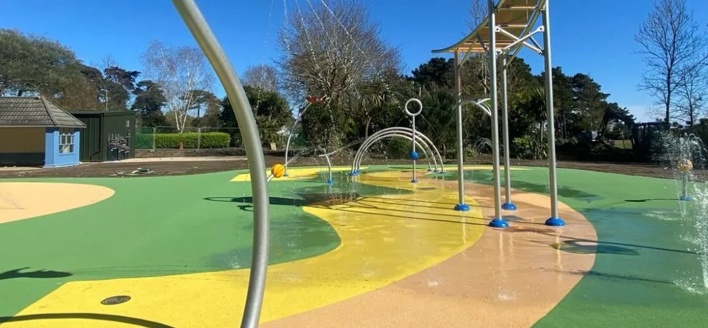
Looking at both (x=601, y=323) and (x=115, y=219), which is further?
(x=115, y=219)

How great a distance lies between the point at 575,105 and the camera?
4272cm

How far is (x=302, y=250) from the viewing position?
6.14 meters

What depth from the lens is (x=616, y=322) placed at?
3.45 metres

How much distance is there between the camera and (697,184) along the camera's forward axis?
1313 centimetres

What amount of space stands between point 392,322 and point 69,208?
29.3 ft

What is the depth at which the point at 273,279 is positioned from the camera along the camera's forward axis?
188 inches

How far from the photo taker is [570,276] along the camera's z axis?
4641 mm

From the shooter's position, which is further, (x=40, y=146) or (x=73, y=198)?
(x=40, y=146)

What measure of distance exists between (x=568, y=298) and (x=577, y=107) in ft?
144

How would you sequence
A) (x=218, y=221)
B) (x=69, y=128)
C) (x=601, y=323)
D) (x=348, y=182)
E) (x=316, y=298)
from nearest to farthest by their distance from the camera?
(x=601, y=323)
(x=316, y=298)
(x=218, y=221)
(x=348, y=182)
(x=69, y=128)

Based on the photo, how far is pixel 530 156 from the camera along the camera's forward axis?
2594cm

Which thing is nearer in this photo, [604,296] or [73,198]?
[604,296]

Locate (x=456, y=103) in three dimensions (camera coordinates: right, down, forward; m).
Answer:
(1.92, -1.12, 8.57)

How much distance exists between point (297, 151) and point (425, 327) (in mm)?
26199

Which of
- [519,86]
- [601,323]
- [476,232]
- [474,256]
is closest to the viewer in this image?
[601,323]

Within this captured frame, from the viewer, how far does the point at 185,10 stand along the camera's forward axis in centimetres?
228

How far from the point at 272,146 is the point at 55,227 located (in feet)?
82.9

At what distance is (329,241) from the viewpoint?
6.60 m

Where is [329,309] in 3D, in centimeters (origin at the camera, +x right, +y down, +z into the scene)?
(-21, 123, 387)

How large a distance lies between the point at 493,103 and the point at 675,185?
9159 millimetres

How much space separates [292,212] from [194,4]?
280 inches

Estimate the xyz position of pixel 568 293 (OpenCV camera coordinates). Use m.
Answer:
(1.93, 1.17, 4.13)
